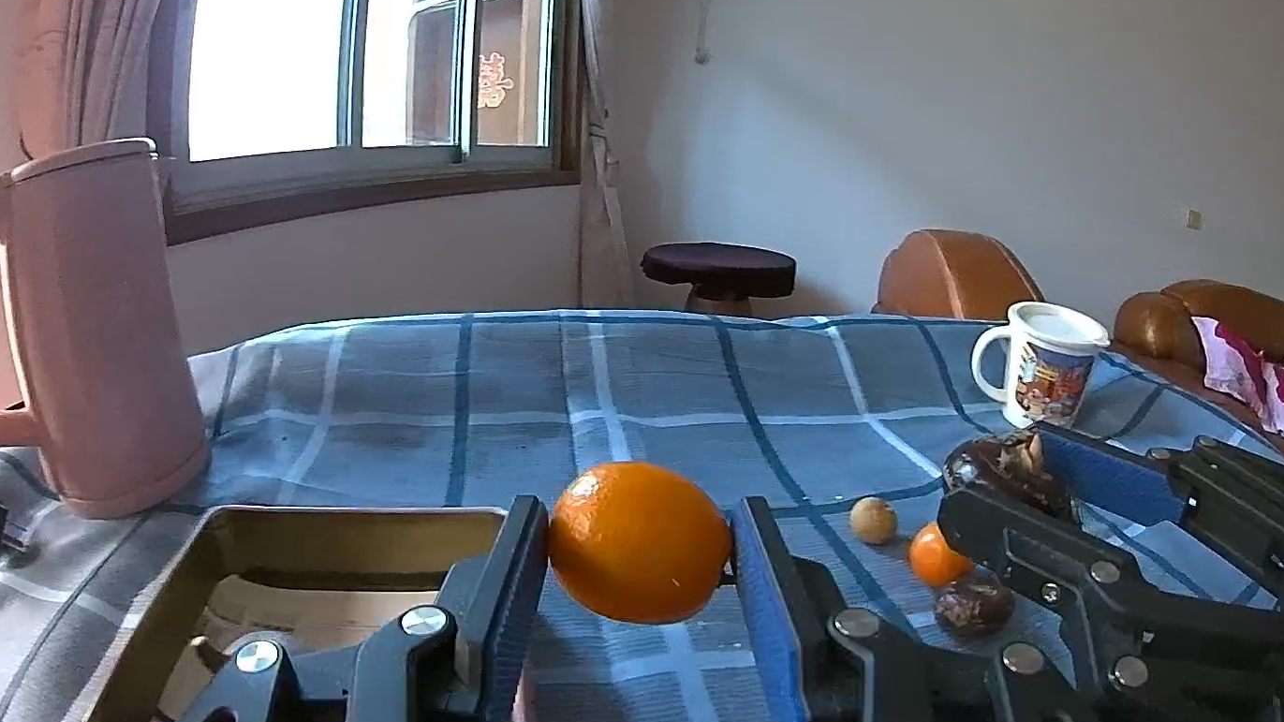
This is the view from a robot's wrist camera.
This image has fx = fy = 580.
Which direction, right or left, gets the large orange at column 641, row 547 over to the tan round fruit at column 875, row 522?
right
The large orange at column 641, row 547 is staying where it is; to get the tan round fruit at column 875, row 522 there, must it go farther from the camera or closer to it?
closer
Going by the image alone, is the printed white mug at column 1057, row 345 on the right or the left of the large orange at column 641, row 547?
right
